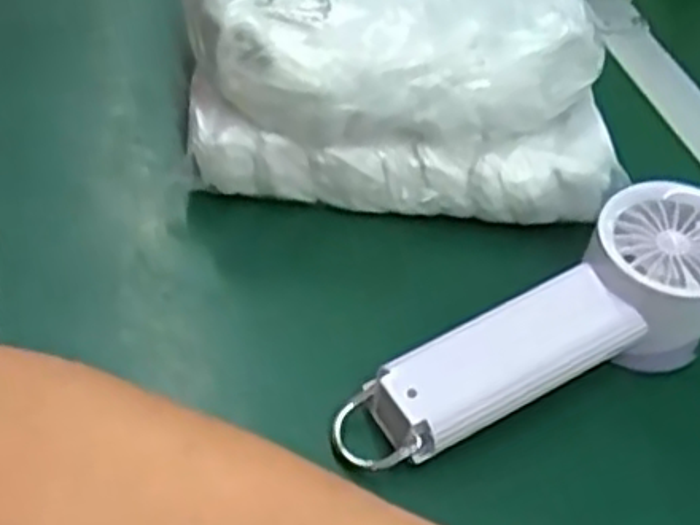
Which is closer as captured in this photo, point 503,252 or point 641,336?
point 641,336

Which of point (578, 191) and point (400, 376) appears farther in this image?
point (578, 191)

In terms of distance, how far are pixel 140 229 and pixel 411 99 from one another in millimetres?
145

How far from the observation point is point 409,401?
363 mm

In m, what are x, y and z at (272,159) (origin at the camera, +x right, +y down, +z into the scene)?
(-0.038, -0.051, 0.447)

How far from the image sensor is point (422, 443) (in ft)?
1.200

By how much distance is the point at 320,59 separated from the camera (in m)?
0.418

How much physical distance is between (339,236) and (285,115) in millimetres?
78

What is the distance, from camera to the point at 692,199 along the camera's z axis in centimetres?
41.3

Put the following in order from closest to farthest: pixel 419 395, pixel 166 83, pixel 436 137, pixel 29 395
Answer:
pixel 29 395
pixel 419 395
pixel 436 137
pixel 166 83

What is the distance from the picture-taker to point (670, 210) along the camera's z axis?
0.417 metres

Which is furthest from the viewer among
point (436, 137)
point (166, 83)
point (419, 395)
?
point (166, 83)

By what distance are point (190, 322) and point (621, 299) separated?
0.620ft

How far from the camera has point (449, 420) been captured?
1.198 ft

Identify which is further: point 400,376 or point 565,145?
point 565,145

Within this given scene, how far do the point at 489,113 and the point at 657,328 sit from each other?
0.127m

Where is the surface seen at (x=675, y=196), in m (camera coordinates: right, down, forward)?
(0.142, -0.029, 0.413)

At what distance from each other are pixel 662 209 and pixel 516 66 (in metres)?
0.092

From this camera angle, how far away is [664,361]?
42.0cm

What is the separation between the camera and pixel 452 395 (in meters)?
0.367

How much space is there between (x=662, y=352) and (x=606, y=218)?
0.065m

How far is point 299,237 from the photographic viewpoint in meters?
0.477

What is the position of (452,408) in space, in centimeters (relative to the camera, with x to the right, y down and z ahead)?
(4.0, 5.8, 36.5)
